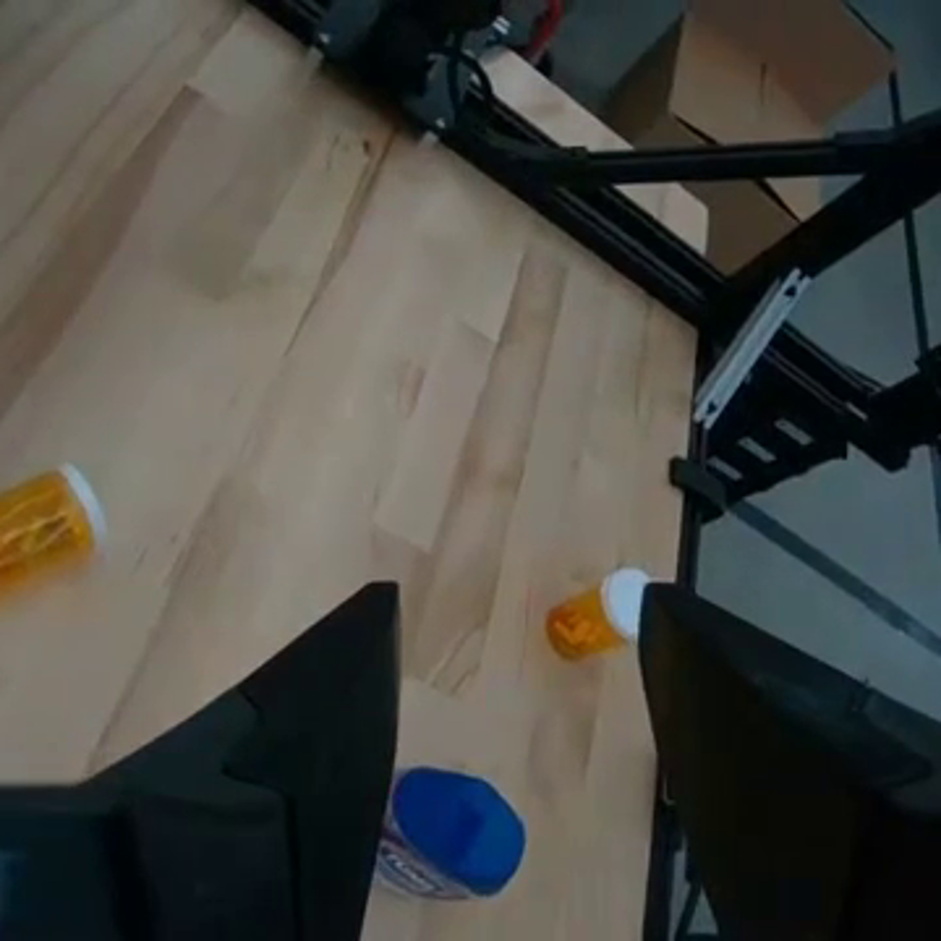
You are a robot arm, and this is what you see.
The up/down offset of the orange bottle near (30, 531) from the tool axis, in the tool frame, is 3.8 inches down.
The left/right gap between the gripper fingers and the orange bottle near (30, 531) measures 7.8 inches left.
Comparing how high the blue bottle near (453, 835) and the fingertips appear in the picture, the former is lower.
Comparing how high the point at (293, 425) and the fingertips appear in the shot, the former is higher.
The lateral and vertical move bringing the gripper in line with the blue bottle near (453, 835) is 0.4 inches left and 8.7 inches down.
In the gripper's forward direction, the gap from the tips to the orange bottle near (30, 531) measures 9.8 inches.
